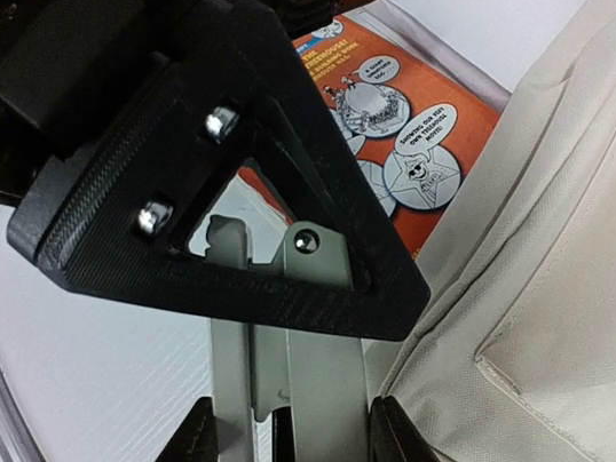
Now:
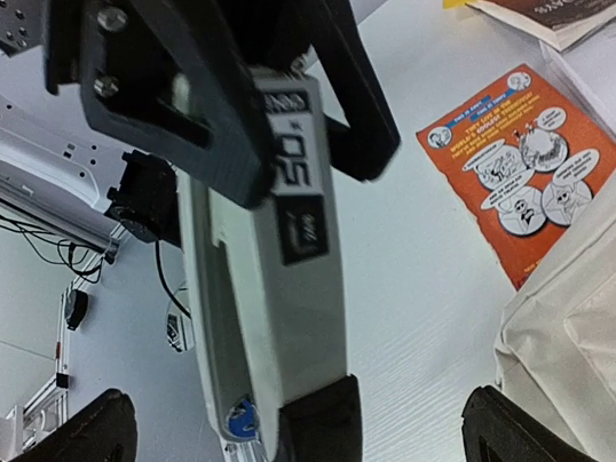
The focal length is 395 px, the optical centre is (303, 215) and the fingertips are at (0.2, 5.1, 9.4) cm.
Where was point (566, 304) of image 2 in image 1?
[473, 336]
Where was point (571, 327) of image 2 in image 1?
[488, 365]
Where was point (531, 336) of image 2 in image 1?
[433, 394]
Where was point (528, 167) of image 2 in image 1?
[354, 133]
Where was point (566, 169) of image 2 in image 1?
[412, 132]
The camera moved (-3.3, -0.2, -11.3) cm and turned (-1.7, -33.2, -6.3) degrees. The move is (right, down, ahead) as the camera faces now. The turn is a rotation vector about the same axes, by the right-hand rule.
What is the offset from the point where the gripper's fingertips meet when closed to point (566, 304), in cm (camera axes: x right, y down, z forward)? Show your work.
Match in image 1: (473, 336)
Lens distortion: too large to triangulate
Depth by eye ≈ 18.8 cm
Right of the camera ≈ 15.0 cm
Down from the camera ≈ 5.1 cm
From the fingertips = (right, down, depth) - fingertips = (15.0, 5.1, 18.8) - (0.2, 5.1, 9.4) = (14.8, 0.0, 9.4) cm
Would the fingertips close on that exact spot? no
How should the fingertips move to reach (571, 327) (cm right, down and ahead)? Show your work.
Match in image 1: (488, 365)
Lens distortion: too large to triangulate
Depth by eye ≈ 18.1 cm
Right of the camera ≈ 15.1 cm
Down from the camera ≈ 6.3 cm
From the fingertips = (right, down, depth) - fingertips = (15.1, 6.3, 18.1) - (0.2, 5.1, 9.4) = (14.9, 1.2, 8.7) cm
Would the fingertips close on that exact spot? no
